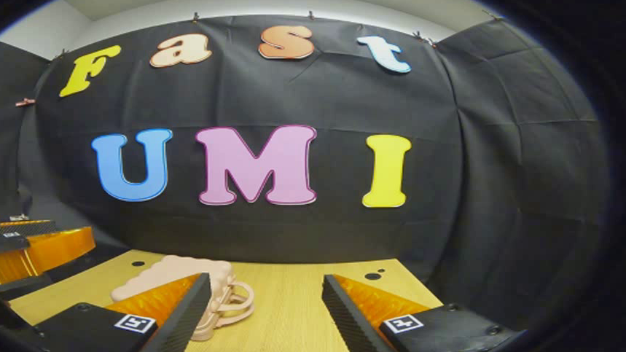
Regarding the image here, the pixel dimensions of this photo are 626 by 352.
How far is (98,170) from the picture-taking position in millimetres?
514

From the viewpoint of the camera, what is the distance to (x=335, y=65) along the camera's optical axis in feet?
2.081

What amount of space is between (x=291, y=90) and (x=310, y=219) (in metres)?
0.464

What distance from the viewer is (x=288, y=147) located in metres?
0.639

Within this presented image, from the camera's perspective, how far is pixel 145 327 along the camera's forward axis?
0.043 meters

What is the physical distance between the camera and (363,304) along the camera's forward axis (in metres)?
0.095

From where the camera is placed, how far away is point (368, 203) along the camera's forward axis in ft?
2.369

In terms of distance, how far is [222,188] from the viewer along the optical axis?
0.628 meters

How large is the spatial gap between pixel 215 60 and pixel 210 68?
0.039 meters

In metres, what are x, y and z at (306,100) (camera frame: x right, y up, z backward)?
(-0.008, 0.258, -0.633)

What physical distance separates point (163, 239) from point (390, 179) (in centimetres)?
84.1

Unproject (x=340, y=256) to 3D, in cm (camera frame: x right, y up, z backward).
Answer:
(11.3, -32.4, -75.6)

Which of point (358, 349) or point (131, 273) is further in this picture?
point (131, 273)

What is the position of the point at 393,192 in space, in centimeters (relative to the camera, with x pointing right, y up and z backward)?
(28.8, -5.4, -73.1)

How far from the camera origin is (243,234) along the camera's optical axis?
674 mm

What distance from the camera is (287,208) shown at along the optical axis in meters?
0.677

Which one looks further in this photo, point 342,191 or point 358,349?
point 342,191

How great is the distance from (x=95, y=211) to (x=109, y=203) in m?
0.090

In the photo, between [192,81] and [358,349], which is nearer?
[358,349]

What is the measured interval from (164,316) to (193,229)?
684mm

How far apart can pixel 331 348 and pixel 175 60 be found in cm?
104.8
